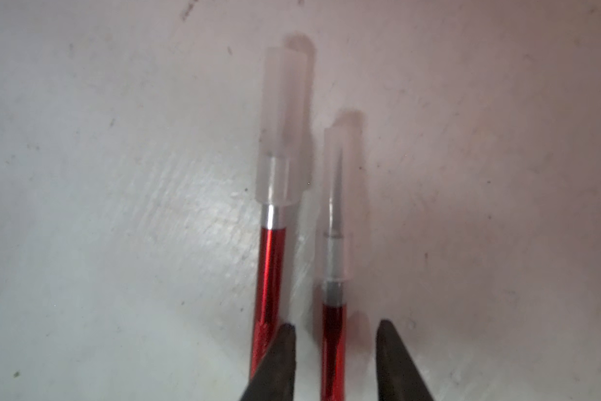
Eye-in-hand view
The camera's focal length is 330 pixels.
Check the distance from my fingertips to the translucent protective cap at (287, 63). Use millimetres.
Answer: 77
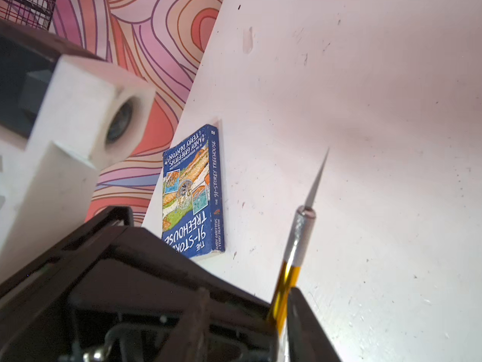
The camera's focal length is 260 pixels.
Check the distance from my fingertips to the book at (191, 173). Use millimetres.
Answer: 356
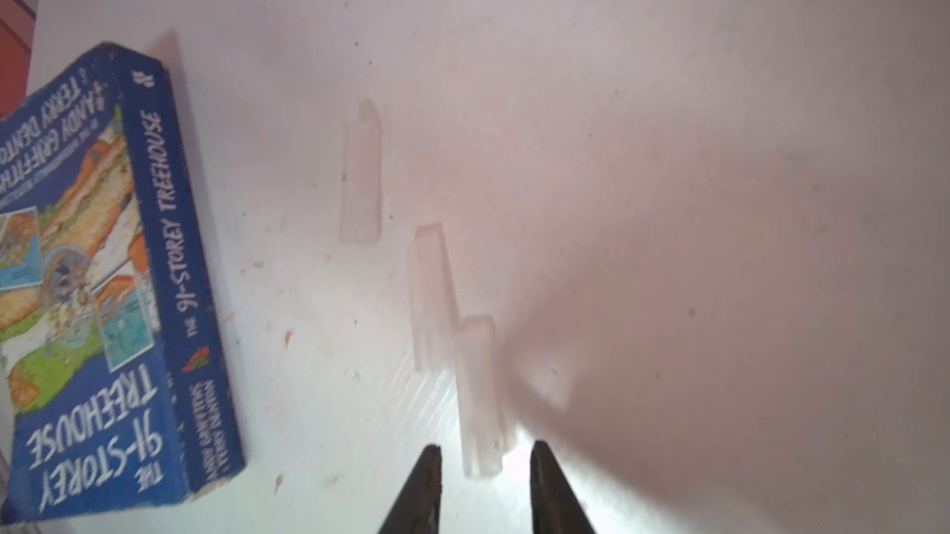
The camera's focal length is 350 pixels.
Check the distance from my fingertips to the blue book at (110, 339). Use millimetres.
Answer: 193
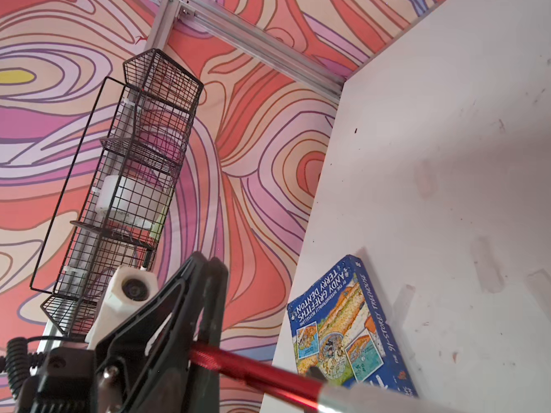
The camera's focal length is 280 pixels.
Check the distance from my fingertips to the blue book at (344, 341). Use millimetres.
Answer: 270
